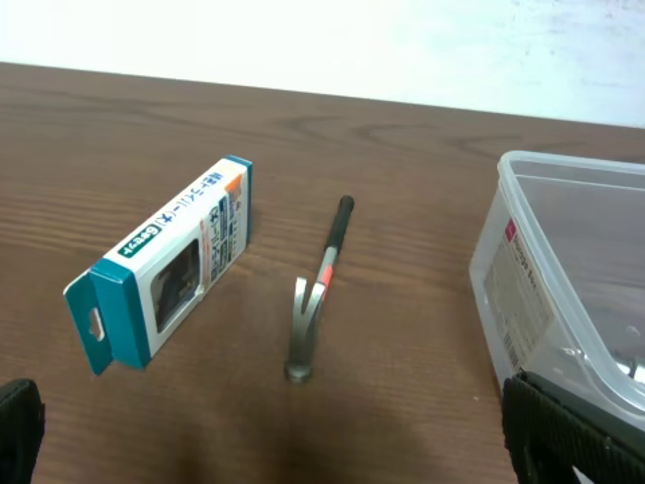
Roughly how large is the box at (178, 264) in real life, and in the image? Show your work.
Actual size ≈ 14.4 cm
Endpoints: (83, 345), (250, 205)
Size in pixels = √((250 − 83)² + (345 − 205)²) = 218 px
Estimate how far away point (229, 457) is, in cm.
22.8
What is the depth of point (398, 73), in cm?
56.6
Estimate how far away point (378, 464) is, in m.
0.231
